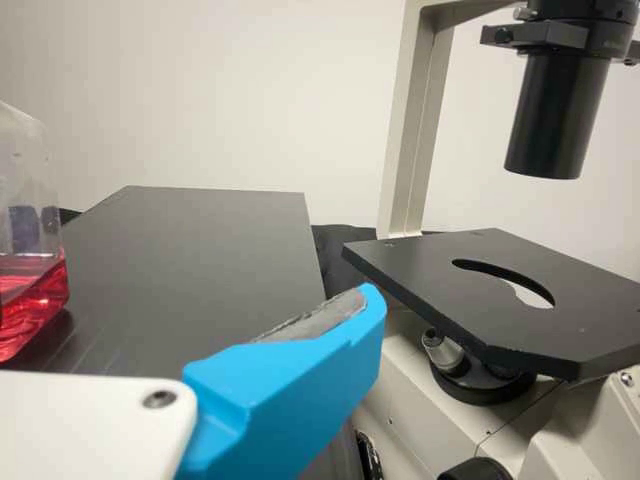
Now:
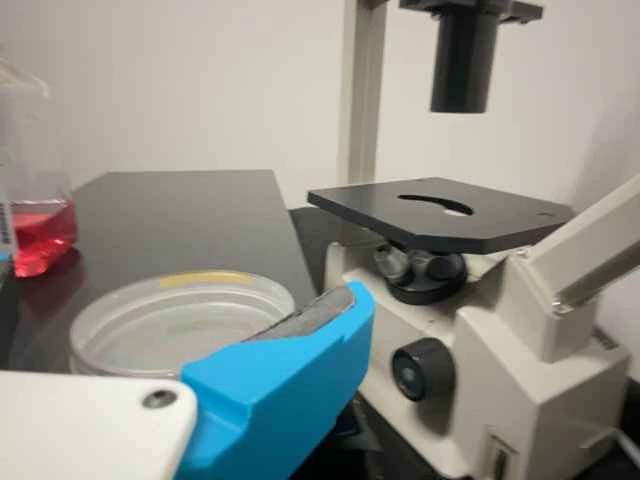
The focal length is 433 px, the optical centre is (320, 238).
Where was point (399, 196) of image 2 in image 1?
[454, 261]
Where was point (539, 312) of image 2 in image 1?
out of view
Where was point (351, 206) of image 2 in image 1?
[394, 276]
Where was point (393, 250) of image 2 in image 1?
[446, 340]
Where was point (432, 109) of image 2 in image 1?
[509, 167]
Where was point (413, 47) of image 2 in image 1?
[466, 63]
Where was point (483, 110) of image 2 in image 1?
[577, 175]
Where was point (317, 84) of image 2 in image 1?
[359, 97]
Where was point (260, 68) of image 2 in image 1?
[299, 78]
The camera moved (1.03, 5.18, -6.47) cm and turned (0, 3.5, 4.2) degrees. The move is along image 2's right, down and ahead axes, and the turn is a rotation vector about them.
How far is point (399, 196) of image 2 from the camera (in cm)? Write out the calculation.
Match in image 1: (454, 261)
Lens distortion: small
With the camera's turn undone = (454, 261) rotated by (0, -3.5, -4.2) degrees = (427, 252)
Shift in y = 252 - 196 = 56 px
Pixels from centre = 252 - 238 = 14 px
Depth = (focal length * move down - pixels from centre * move ahead) / shift = (433 * 5.18 - 14 * (-6.47)) / 56 = (2242.94 - (-90.58)) / 56 = 2333.52 / 56 = 41.7 cm
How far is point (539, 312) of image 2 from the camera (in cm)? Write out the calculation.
Match in image 1: out of view, so can't triangulate
Depth: about 29.3 cm
